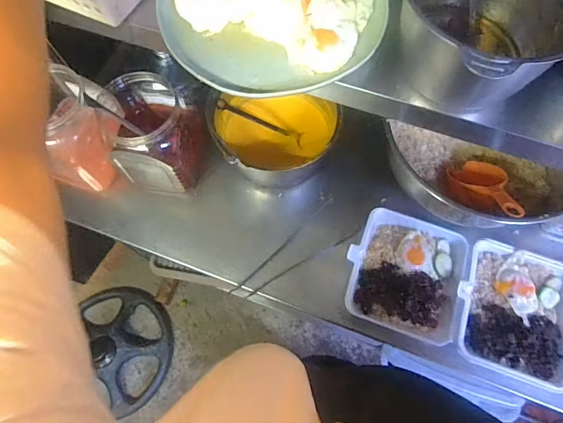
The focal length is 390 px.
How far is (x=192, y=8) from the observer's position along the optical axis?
431 millimetres

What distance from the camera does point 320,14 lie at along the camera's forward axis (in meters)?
0.426

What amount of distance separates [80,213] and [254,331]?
34.57 inches

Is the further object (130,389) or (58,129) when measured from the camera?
(130,389)

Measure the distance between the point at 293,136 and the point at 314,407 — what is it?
1.599 ft

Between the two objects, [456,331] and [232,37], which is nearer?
[232,37]

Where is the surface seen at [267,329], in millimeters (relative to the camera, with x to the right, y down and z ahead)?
(-47, 412, 1413)

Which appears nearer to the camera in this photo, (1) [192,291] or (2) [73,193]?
(2) [73,193]

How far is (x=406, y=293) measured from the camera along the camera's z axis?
0.597 metres

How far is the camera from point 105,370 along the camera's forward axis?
4.254 ft

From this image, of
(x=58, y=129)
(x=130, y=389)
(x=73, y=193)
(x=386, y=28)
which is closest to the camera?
(x=386, y=28)

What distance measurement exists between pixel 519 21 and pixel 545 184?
312 mm

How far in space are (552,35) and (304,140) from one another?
1.372 ft

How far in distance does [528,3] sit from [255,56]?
0.978 feet

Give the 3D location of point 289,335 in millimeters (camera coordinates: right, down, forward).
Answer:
(29, 429, 1399)

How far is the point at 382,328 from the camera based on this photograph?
60.0cm

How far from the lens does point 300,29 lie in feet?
1.394

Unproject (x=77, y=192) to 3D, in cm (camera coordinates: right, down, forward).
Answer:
(-35.0, -3.5, 67.5)

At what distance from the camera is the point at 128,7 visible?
441 mm

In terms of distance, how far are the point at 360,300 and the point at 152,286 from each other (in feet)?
3.375

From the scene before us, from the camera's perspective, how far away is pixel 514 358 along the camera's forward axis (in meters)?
0.569

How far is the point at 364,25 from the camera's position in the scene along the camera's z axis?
431 millimetres

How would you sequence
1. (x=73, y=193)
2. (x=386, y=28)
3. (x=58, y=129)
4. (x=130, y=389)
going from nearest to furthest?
(x=386, y=28)
(x=58, y=129)
(x=73, y=193)
(x=130, y=389)
